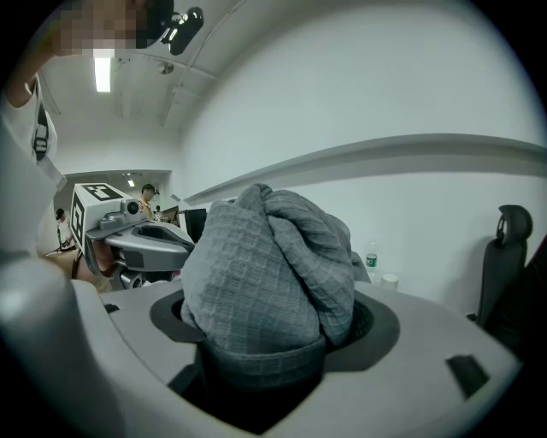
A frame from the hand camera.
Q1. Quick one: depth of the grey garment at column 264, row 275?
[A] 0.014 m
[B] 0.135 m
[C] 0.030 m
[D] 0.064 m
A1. [D] 0.064 m

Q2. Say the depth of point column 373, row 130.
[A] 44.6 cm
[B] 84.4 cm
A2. [A] 44.6 cm

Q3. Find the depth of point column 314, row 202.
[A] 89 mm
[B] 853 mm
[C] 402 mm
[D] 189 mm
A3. [B] 853 mm

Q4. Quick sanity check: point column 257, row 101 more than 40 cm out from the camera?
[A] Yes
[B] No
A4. [A] Yes

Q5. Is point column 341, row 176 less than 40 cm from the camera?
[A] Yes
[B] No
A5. [B] No

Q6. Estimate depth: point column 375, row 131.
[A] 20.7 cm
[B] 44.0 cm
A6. [B] 44.0 cm

